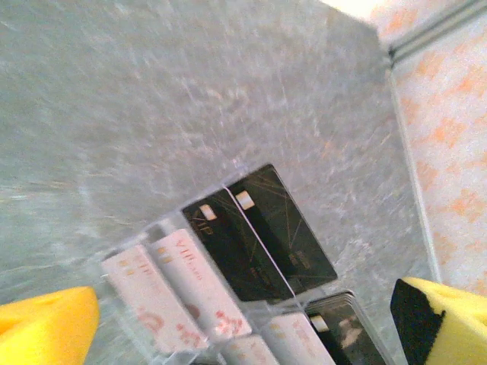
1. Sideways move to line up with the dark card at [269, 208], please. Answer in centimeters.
Maybe 1.7 cm right.
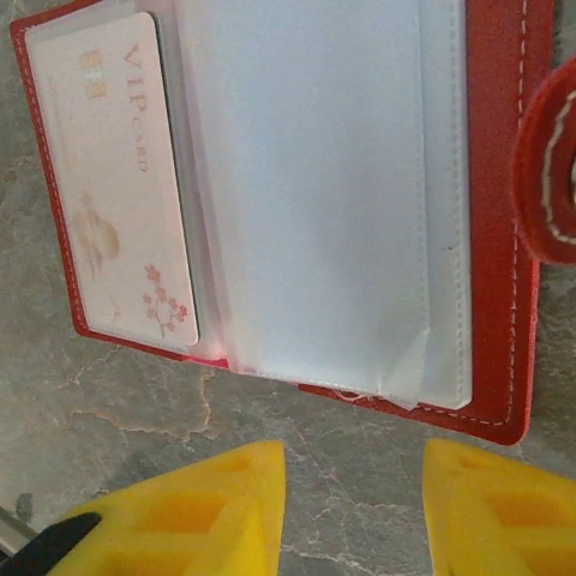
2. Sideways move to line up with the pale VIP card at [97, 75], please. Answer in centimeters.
Maybe 6.8 cm left.
